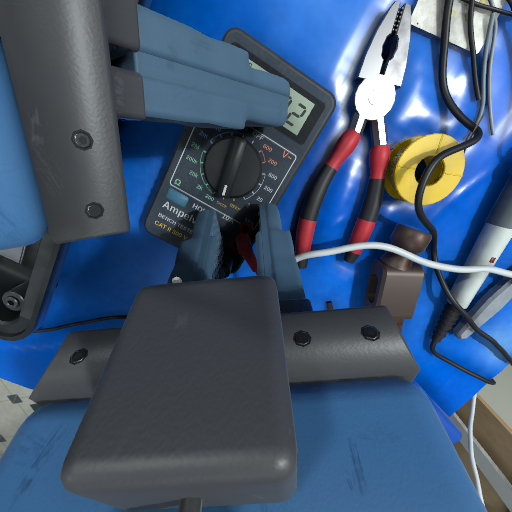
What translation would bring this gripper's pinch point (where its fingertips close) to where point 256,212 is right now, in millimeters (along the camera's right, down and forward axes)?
(10, -10, 7)

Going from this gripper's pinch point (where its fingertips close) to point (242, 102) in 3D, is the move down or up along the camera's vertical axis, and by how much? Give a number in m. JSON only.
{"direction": "up", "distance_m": 0.045}

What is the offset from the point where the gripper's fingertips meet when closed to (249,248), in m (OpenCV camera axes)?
(0.006, 0.013, -0.003)

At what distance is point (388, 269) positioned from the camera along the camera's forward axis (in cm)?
18.1

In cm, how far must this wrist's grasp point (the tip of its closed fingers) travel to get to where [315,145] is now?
7.7

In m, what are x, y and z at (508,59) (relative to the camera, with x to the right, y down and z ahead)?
(0.154, -0.120, 0.157)

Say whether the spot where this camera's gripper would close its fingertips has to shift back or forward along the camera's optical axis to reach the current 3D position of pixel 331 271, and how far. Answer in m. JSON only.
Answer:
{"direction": "forward", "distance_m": 0.049}

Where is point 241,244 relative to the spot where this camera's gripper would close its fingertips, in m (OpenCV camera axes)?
(0.001, 0.011, -0.004)

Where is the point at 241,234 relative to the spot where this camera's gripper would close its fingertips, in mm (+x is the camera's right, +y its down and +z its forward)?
(0, 4, 7)

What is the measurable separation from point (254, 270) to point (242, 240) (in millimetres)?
21

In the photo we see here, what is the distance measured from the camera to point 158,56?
0.257 ft

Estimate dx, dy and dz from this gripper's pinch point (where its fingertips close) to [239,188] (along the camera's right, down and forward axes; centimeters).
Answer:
(0.0, -2.3, -0.2)

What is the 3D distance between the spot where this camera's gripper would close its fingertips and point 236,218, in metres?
0.01

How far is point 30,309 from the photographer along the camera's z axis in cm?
16.3

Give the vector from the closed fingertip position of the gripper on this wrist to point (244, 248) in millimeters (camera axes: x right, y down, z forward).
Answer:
(3, 13, -3)

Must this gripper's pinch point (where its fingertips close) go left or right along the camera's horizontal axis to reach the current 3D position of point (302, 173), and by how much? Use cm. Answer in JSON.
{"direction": "right", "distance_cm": 4.2}

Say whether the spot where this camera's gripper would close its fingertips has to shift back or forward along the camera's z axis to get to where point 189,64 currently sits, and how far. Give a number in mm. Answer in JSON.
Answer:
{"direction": "back", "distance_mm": 72}

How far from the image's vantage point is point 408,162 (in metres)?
0.16

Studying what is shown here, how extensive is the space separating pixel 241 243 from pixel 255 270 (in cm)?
2.1
